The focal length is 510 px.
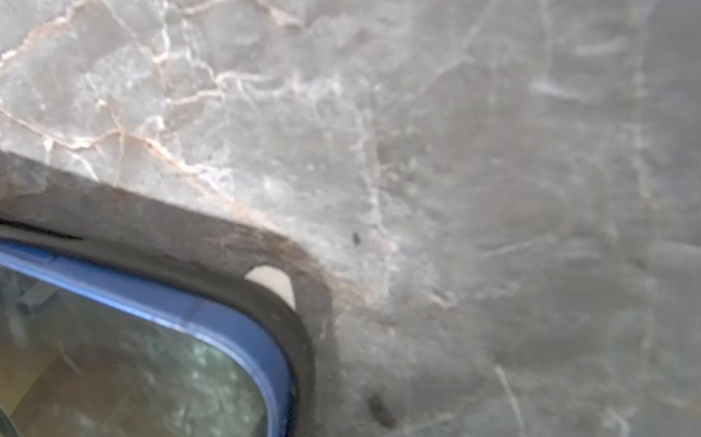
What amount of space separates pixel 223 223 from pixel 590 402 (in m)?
0.06

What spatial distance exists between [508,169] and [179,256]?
0.175ft

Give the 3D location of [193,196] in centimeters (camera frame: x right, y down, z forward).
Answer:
(-2.6, -0.4, 8.3)

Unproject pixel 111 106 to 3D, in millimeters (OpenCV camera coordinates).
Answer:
(-40, -18, 82)

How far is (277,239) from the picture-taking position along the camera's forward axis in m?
0.08

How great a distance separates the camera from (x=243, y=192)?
0.08 metres

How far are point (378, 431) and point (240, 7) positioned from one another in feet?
0.22

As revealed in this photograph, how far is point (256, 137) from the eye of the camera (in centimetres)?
7.8

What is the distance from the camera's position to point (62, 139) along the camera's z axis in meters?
0.09

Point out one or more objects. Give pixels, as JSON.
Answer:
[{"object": "black phone case", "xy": [49, 228]}]

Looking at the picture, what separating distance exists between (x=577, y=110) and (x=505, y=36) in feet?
0.04

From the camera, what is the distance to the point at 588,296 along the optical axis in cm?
7.6

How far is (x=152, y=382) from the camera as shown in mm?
82

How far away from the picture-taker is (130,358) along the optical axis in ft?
0.27

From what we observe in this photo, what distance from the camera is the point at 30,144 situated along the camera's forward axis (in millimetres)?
87
